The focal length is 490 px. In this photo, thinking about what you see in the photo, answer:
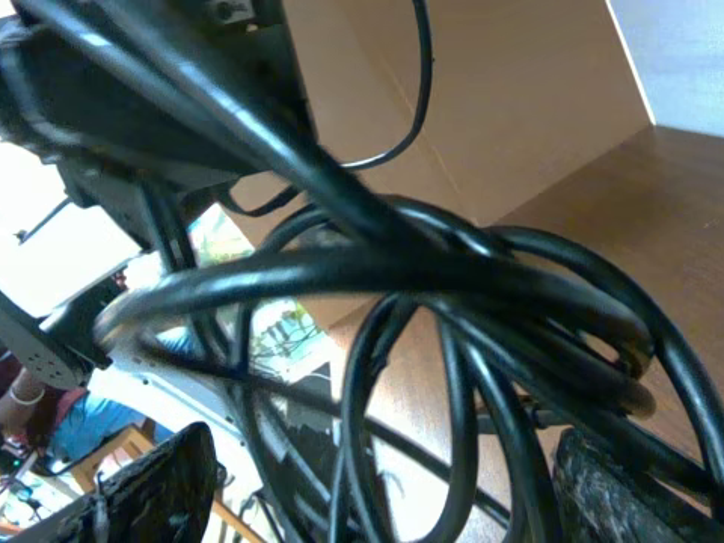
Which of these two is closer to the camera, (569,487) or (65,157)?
(569,487)

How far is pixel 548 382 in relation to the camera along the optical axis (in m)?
0.082

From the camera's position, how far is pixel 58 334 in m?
0.442

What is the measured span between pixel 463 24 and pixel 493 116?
172mm

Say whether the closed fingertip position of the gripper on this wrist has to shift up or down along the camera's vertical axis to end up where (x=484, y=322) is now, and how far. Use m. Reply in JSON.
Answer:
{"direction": "up", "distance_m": 0.026}

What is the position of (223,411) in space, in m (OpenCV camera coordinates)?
(-0.135, 0.138, 0.491)

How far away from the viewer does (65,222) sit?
0.352m

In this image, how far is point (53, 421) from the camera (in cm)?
154.2

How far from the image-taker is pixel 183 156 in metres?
0.140

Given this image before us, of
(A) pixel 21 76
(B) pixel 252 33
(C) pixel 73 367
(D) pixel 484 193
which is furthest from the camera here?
(D) pixel 484 193

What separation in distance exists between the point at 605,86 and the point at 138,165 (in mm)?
997

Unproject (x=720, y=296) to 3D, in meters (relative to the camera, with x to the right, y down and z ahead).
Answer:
(0.419, 0.029, 0.546)

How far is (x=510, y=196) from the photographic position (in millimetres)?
987

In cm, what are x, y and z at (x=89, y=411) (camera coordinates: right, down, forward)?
(-84.0, 43.2, 155.6)

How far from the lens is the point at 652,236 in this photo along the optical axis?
698mm

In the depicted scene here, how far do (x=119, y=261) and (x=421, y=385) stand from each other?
0.500m

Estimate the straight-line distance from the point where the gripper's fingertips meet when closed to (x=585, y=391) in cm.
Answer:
3.8

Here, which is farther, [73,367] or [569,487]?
[73,367]

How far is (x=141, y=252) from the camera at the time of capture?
34.3 centimetres

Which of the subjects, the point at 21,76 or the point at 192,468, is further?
the point at 21,76

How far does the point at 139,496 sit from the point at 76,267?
0.361 m

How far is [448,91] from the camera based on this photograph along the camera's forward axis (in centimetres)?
90.0

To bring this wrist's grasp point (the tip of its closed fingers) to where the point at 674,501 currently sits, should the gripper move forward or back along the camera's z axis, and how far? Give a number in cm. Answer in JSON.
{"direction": "back", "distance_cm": 3.2}

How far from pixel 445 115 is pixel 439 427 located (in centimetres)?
57.3

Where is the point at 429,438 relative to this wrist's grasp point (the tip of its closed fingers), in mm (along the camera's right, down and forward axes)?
(85, 187, 552)

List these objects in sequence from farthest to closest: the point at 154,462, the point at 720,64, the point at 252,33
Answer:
the point at 720,64 → the point at 252,33 → the point at 154,462

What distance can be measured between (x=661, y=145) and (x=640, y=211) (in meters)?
0.212
